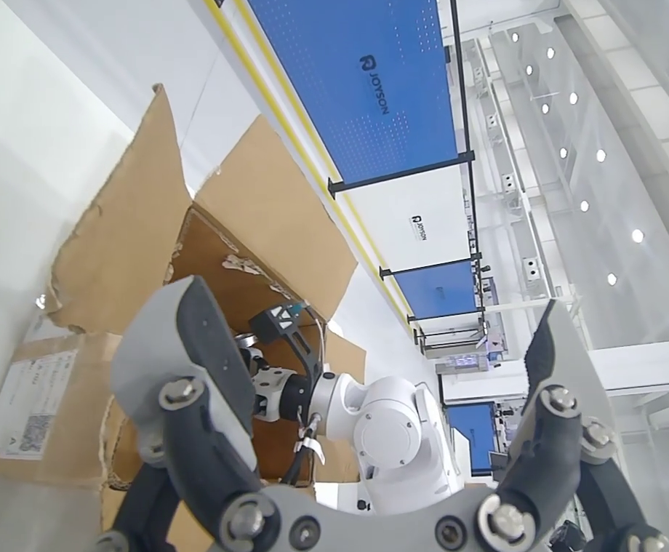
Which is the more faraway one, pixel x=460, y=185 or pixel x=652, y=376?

pixel x=652, y=376

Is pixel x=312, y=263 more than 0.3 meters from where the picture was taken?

yes

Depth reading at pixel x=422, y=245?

around 3.47 meters

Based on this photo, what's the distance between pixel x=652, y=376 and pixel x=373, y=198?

around 4.70 meters

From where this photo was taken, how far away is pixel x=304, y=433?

around 0.40 meters

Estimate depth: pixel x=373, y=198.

around 3.06 meters

